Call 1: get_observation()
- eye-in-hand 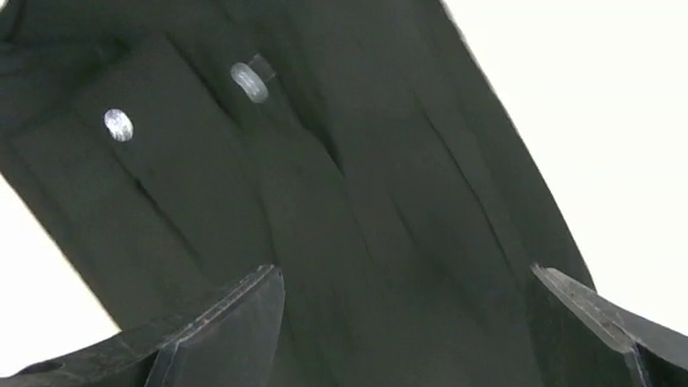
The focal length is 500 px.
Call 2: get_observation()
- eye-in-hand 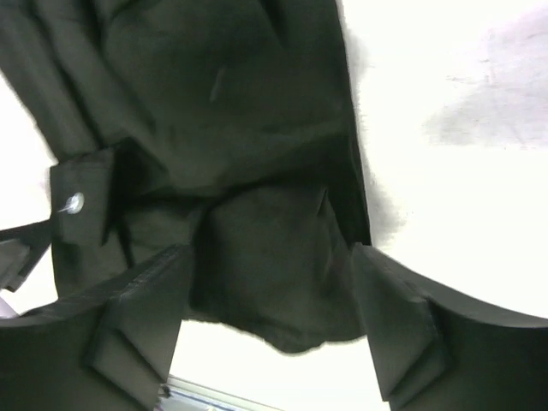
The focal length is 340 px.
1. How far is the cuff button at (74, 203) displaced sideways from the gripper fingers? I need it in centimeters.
13.9 cm to the left
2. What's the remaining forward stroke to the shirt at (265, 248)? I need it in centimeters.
1.6 cm
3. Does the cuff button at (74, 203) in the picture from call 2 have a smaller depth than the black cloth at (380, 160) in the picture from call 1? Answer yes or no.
Yes
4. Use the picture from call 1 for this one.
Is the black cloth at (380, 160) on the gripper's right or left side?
Left
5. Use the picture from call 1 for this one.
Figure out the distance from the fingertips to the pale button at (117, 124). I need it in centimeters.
21.0 cm
